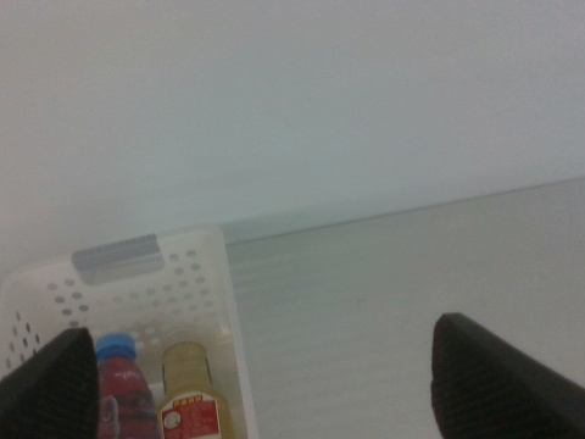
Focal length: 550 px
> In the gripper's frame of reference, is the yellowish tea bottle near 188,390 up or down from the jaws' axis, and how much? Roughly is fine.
21 centimeters down
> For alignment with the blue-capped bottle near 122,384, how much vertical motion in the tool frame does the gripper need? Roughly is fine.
19 centimeters down
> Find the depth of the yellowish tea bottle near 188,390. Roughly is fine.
around 44 centimeters
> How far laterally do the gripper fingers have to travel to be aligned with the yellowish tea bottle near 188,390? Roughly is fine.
5 centimeters left
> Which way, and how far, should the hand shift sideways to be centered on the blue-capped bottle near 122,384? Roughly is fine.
10 centimeters left
